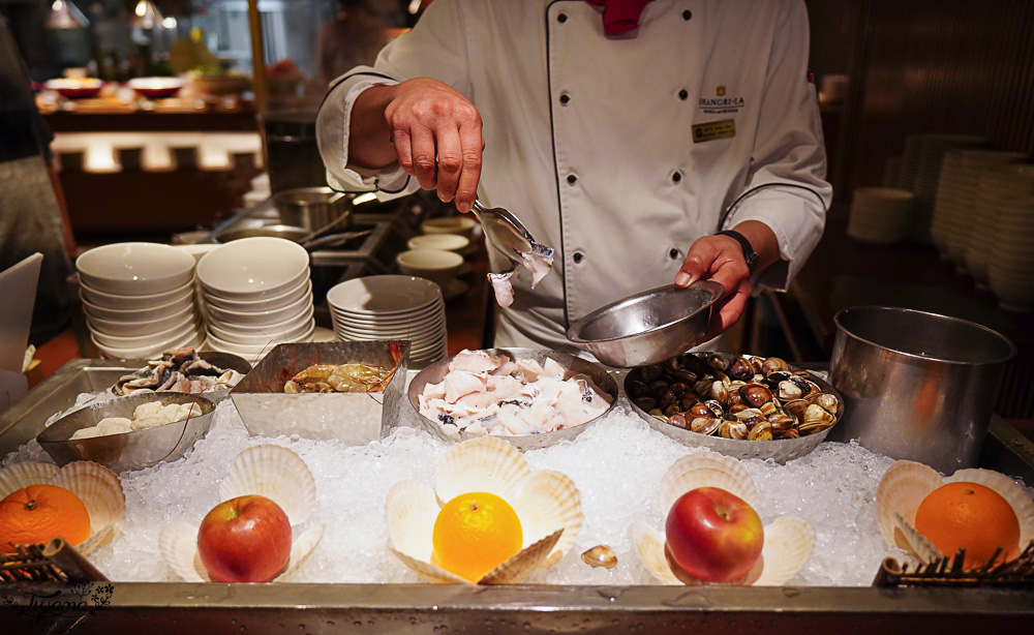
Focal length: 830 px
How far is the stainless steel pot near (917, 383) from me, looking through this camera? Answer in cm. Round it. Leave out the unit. 75
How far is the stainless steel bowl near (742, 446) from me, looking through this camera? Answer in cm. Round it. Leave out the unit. 76
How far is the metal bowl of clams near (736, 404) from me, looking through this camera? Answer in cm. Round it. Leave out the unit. 81
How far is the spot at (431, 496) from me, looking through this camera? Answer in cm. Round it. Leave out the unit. 71
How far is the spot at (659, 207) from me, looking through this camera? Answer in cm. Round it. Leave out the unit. 109
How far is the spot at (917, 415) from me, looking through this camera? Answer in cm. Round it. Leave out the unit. 76
